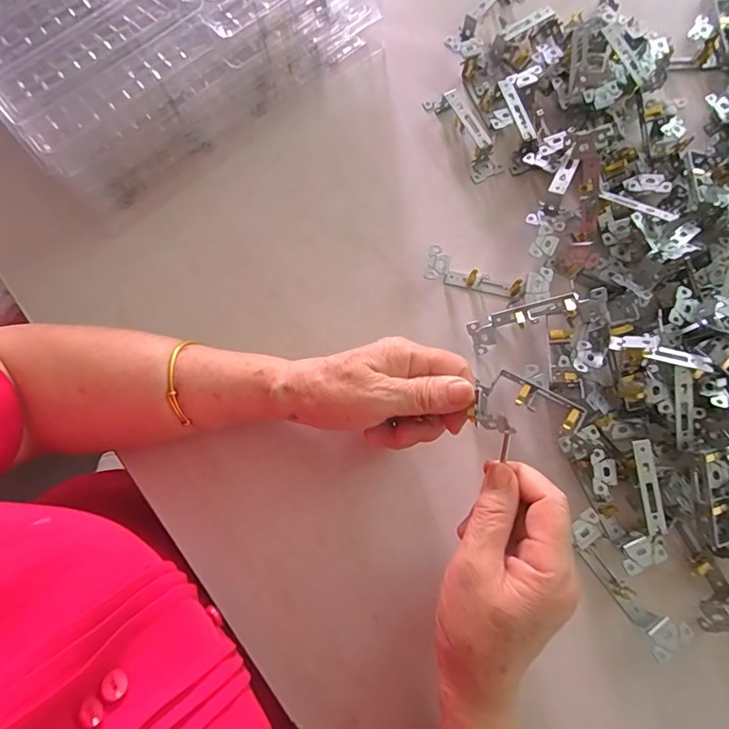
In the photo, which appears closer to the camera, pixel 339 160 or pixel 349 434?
pixel 349 434

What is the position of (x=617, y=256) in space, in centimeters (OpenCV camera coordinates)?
(21.9, -9.4, 39.2)

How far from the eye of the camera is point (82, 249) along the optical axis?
0.42 meters

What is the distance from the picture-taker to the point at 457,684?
25.3 cm

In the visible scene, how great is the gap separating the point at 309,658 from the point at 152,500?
0.17m

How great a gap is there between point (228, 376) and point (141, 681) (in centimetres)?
17.4

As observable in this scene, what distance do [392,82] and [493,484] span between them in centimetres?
41.7

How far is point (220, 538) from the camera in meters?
0.35

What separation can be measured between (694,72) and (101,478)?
74.9 centimetres

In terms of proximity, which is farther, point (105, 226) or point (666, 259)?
point (105, 226)

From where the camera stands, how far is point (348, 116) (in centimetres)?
45.5

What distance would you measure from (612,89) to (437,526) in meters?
0.42

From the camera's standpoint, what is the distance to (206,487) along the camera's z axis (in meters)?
0.36

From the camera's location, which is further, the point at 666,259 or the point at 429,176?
the point at 429,176

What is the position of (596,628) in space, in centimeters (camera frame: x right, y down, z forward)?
(17.5, 19.9, 34.2)

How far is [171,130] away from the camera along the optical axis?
39.5cm

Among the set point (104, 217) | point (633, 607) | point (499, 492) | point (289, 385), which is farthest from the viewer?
point (104, 217)

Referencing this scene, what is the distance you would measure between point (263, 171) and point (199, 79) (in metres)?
0.09

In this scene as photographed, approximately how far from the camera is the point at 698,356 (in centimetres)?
32.8

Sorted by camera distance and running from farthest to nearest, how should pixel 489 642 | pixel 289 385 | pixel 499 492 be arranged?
pixel 289 385 → pixel 499 492 → pixel 489 642

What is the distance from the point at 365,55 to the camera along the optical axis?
0.47 meters

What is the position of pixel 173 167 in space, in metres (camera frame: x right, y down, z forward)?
(-0.180, -0.186, 0.427)

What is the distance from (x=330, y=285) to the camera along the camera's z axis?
412 millimetres
